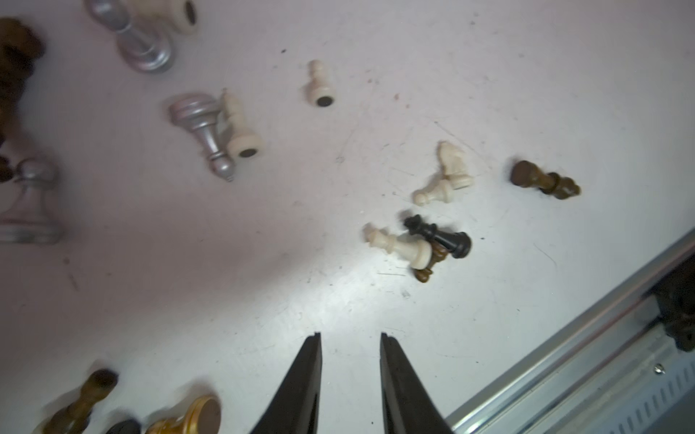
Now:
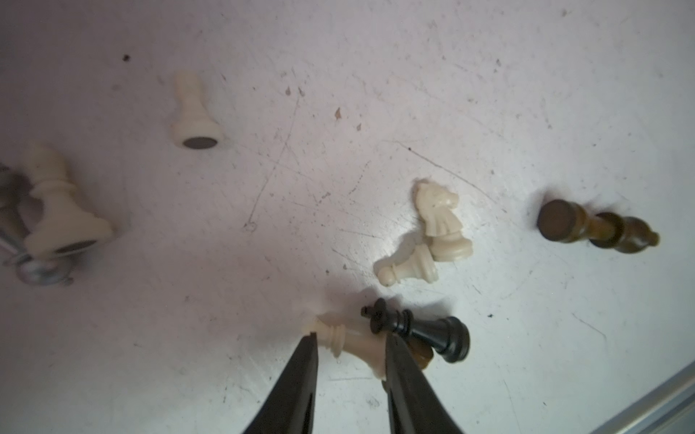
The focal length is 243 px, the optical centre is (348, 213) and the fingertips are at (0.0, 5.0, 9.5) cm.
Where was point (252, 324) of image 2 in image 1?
[333, 226]
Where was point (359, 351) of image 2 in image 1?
[400, 253]
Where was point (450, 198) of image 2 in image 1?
[460, 152]
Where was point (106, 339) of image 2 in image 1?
[241, 225]
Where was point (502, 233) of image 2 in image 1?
[489, 182]
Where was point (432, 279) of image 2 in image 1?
[450, 200]
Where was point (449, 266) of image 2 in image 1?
[457, 199]
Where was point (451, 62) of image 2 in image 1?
[460, 75]
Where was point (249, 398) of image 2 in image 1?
[325, 281]
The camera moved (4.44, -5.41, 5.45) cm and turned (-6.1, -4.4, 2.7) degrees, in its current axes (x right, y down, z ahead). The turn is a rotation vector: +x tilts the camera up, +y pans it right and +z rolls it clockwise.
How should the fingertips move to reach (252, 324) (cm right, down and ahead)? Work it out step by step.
Same point in image 1: (333, 226)
Lens distortion: small
With the camera's turn undone = (333, 226) rotated by (6.1, 4.4, -2.7) degrees = (352, 200)
Shift in y = 200 − 324 = -124 px
Pixels from centre = 200 − 213 = -13 px
Depth = (focal length × move down − pixels from centre × move ahead) ÷ shift = (243 × (-5.41) − (-13) × 5.45) ÷ (-124) = (-1314.63 − (-70.85)) ÷ (-124) = -1243.78 ÷ (-124) = 10.0 cm
Right of the camera ≈ -3.9 cm
Down from the camera ≈ 4.3 cm
Offset = (right, down, depth) − fingertips = (-3.9, 4.3, 10.0) − (0.0, 5.0, 9.5) = (-3.9, -0.7, 0.5) cm
Between the fingers? maybe
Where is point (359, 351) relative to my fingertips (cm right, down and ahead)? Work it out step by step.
Same point in image 1: (400, 253)
Lens distortion: small
With the camera's turn undone = (400, 253) rotated by (6.1, 4.4, -2.7) degrees = (420, 224)
Shift in y = 224 − 351 = -127 px
Pixels from centre = 224 − 213 = 11 px
Depth = (focal length × move down − pixels from centre × move ahead) ÷ shift = (243 × (-5.41) − 11 × 5.45) ÷ (-127) = (-1314.63 − 59.95) ÷ (-127) = -1374.58 ÷ (-127) = 10.8 cm
Right of the camera ≈ 0.5 cm
Down from the camera ≈ 5.8 cm
Offset = (right, down, depth) − fingertips = (0.5, 5.8, 10.8) − (0.0, 5.0, 9.5) = (0.5, 0.8, 1.3) cm
Between the fingers? maybe
